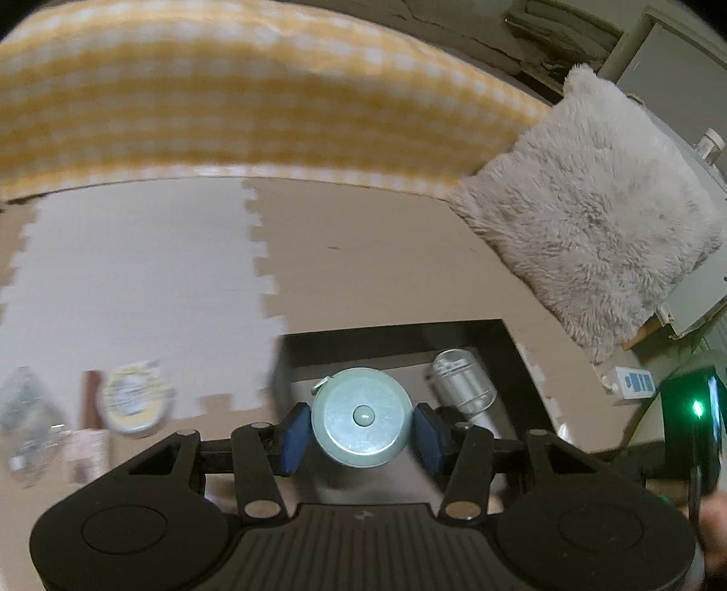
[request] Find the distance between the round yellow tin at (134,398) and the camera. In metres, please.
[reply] 0.193 m or so.
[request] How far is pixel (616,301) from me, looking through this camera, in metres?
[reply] Somewhere near 0.379 m.
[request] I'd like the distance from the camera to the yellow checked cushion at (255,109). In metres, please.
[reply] Close to 0.300 m.
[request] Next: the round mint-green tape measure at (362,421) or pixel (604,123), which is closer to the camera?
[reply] The round mint-green tape measure at (362,421) is closer.
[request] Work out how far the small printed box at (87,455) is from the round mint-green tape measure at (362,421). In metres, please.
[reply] 0.184 m
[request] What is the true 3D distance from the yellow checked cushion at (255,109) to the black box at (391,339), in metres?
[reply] Roughly 0.289 m.
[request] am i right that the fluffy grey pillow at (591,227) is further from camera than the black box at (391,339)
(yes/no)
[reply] Yes
